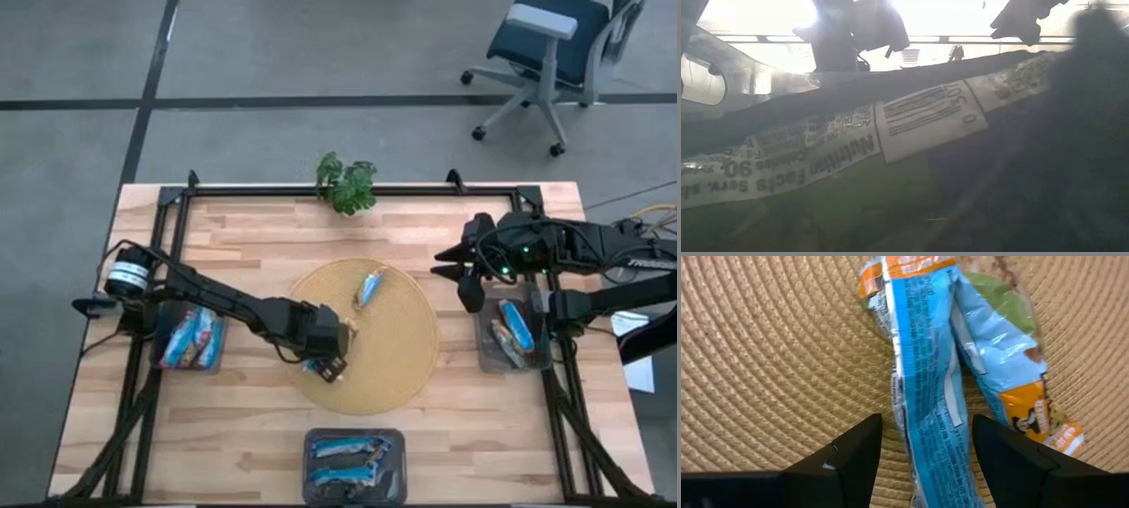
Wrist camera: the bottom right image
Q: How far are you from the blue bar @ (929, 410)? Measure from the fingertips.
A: The distance from the fingertips to the blue bar @ (929, 410) is 1.0 in.
